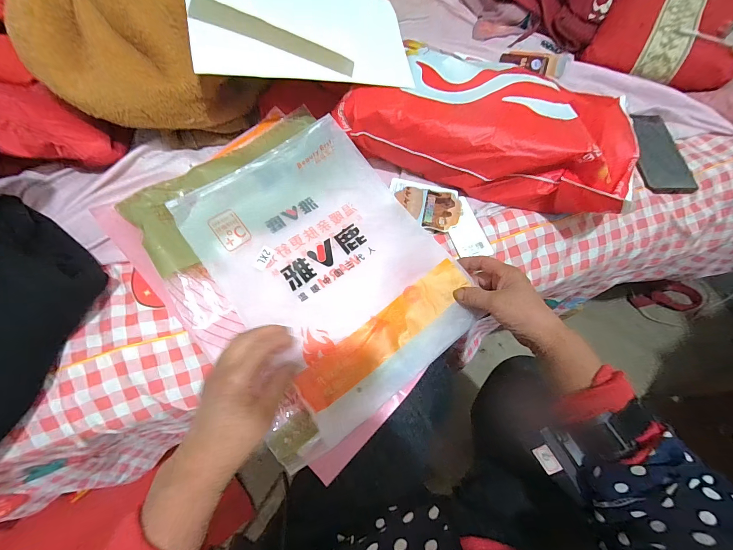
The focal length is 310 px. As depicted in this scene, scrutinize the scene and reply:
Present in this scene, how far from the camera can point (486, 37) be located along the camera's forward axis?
71.0 centimetres

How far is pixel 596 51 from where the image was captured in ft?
2.103

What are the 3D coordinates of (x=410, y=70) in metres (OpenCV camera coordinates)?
(0.066, -0.307, 0.466)

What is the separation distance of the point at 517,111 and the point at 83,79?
1.839 feet

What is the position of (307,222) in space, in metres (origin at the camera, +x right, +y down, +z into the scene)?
(-0.078, -0.070, 0.415)

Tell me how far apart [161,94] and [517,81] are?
0.497m

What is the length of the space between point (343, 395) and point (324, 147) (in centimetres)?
32.4

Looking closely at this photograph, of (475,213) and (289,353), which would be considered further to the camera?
(475,213)

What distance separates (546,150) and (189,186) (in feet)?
1.498

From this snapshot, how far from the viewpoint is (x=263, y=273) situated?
38.4 cm

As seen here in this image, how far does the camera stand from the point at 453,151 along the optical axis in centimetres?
41.5

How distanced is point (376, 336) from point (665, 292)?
1.081 metres

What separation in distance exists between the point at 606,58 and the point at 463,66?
37.5 cm

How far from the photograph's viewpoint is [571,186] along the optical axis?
0.398 m

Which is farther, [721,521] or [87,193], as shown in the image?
[87,193]

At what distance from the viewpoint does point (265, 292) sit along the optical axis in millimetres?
375

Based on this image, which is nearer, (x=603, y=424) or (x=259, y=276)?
(x=603, y=424)

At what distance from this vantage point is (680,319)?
0.908 meters

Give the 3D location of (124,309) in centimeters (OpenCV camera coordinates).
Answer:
(-28.4, 4.0, 36.5)

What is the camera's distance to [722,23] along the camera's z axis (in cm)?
60.7

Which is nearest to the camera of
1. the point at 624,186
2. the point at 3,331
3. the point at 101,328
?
the point at 3,331

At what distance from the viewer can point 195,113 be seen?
1.391ft

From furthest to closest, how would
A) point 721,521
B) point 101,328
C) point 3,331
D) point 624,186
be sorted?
1. point 624,186
2. point 101,328
3. point 3,331
4. point 721,521
